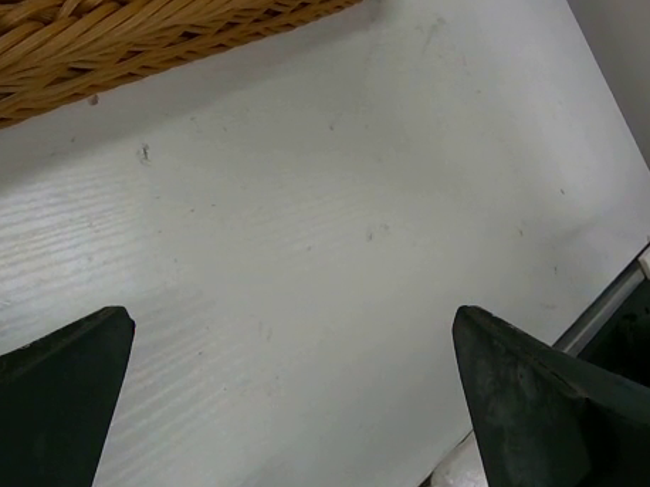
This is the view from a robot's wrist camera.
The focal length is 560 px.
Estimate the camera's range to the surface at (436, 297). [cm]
30.0
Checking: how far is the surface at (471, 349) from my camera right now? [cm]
13.5
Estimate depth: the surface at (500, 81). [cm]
43.6
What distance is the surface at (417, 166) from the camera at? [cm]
32.9
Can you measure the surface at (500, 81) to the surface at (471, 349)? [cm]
35.2
